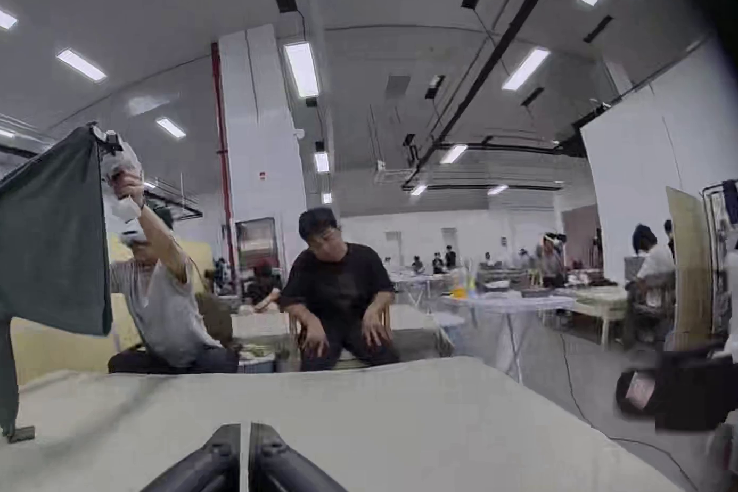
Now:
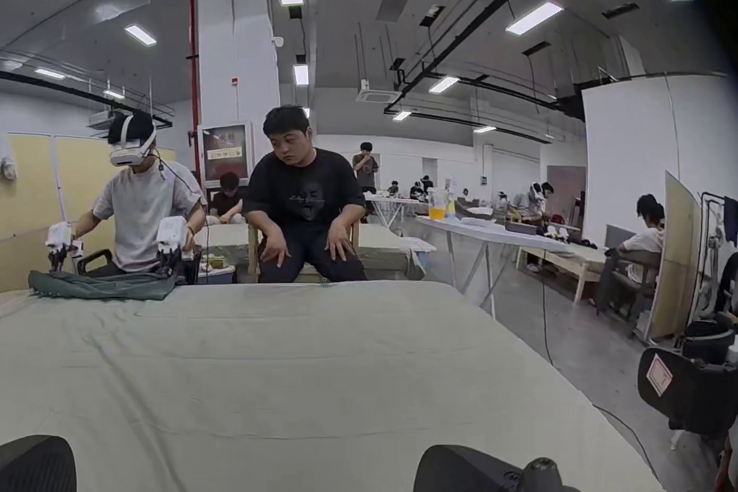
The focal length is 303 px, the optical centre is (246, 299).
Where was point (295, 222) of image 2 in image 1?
[332, 313]
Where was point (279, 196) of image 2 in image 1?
[316, 291]
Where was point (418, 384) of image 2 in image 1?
[451, 446]
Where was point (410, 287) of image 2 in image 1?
[441, 364]
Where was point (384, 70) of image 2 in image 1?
[397, 148]
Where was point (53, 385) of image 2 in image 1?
[130, 460]
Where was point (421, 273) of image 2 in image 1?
[451, 348]
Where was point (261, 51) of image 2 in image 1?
[285, 145]
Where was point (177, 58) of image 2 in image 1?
[207, 153]
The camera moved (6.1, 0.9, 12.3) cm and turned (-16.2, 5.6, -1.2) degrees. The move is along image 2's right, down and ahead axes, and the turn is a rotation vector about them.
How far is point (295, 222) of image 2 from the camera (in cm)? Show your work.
In image 1: (332, 313)
Lens distortion: small
Corrected for the turn = (332, 313) rotated by (16.2, -5.6, 1.2) degrees = (303, 228)
Shift in x = 303 − 295 = 8 px, too small to triangulate
Depth ≈ 145.0 cm
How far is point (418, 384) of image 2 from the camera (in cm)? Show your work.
In image 1: (451, 446)
Lens distortion: too large to triangulate
Depth ≈ 48.2 cm
